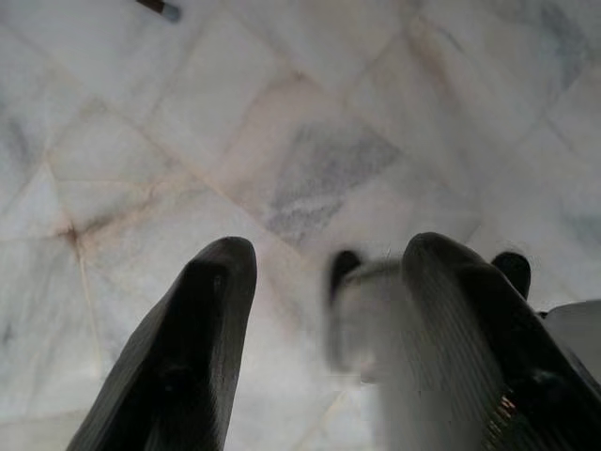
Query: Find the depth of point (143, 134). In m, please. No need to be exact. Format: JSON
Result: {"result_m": 0.68}
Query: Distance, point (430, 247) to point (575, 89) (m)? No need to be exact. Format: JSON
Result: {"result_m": 0.76}
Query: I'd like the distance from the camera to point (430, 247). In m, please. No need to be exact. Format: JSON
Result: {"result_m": 0.09}
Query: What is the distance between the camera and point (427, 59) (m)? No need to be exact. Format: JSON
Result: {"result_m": 0.66}
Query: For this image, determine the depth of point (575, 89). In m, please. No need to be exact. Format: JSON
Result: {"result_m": 0.66}
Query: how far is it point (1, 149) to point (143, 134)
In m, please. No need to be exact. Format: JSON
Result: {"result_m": 0.26}
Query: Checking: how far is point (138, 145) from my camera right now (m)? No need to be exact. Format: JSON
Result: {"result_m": 0.68}
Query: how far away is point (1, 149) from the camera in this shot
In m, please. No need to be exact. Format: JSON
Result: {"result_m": 0.69}
